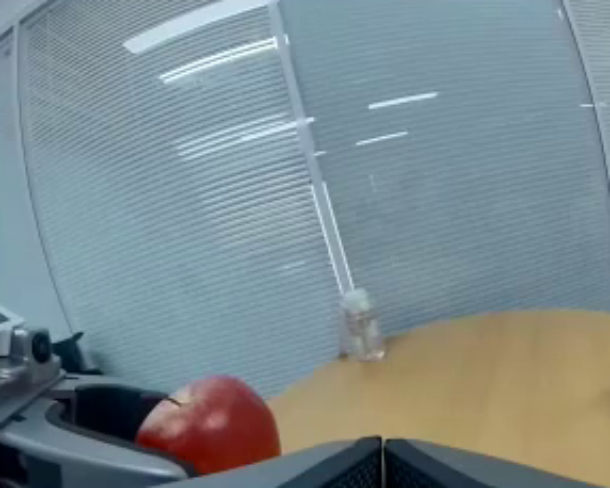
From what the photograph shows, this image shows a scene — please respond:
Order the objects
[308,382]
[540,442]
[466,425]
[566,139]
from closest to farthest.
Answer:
[540,442]
[466,425]
[308,382]
[566,139]

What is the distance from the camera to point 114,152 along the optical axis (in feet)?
3.531

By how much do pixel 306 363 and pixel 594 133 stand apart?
1364 millimetres

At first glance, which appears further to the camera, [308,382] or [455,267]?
[455,267]

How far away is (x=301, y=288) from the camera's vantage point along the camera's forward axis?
40.54 inches

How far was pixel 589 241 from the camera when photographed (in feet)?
2.960

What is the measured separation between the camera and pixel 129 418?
195mm

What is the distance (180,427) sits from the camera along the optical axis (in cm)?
13.9

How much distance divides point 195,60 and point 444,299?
1.151 m

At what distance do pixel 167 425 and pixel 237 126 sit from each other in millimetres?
1004

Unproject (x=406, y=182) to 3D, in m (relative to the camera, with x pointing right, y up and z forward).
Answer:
(0.311, 0.200, 0.972)

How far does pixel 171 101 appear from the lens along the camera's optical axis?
1.045m

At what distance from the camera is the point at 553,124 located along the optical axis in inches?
35.37

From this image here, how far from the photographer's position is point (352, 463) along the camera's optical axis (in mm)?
84

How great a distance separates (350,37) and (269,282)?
83.5cm

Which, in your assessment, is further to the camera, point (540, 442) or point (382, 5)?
point (382, 5)

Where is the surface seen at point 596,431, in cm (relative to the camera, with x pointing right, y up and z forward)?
(37.9, -25.1, 27.3)

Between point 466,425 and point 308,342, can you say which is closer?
point 466,425

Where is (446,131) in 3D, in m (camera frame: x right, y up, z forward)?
(0.440, 0.376, 0.947)

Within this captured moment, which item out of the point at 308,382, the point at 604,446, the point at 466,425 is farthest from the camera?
the point at 308,382

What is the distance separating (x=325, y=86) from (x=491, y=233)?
72.3cm

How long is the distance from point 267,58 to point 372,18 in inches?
14.39

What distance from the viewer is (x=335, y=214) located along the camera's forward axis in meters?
1.004
